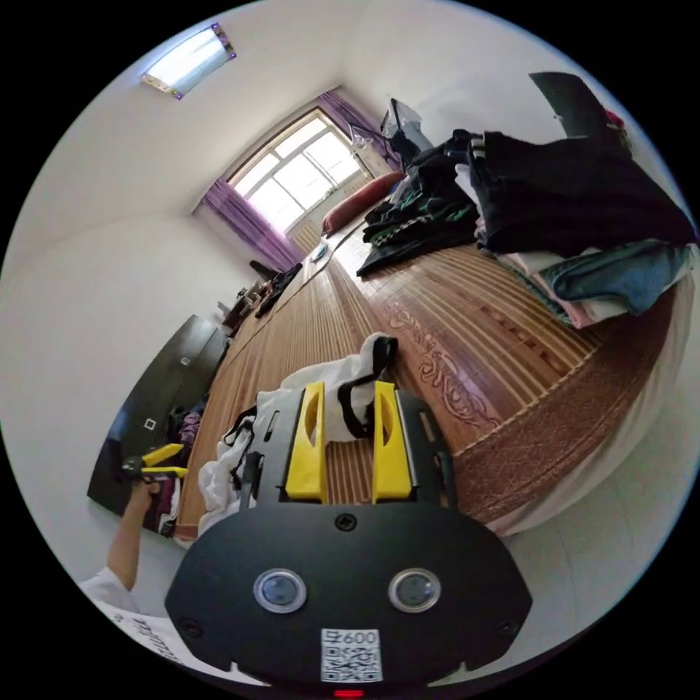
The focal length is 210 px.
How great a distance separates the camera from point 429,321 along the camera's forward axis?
17.92 inches

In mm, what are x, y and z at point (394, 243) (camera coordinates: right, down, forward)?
(183, -476, 764)

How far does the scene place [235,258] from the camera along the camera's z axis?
541.2 centimetres

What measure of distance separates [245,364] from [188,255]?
14.799ft

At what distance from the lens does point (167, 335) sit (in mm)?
2492

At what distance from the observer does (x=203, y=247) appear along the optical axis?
169.38 inches

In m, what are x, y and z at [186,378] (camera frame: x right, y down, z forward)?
(-2.331, 0.276, 2.398)

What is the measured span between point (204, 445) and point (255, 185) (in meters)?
7.22

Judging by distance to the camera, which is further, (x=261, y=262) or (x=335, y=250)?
(x=261, y=262)

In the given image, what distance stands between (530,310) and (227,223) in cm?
749.8

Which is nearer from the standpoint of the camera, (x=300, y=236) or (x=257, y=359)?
(x=257, y=359)

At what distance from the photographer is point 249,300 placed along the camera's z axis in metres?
3.61

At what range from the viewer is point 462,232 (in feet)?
1.71

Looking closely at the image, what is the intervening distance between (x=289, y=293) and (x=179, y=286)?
3.20 meters

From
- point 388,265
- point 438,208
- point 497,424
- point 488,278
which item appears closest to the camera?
point 497,424

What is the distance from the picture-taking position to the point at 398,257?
2.314ft

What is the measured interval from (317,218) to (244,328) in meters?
4.99

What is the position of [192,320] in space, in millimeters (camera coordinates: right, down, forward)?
(-2801, -686, 3006)

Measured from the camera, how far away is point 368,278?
0.83 m

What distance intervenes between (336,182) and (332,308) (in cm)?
672.8

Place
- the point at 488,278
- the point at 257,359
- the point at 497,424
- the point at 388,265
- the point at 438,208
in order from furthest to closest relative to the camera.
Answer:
the point at 257,359 → the point at 388,265 → the point at 438,208 → the point at 488,278 → the point at 497,424

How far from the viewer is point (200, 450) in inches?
47.88

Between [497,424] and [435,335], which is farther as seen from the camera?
[435,335]
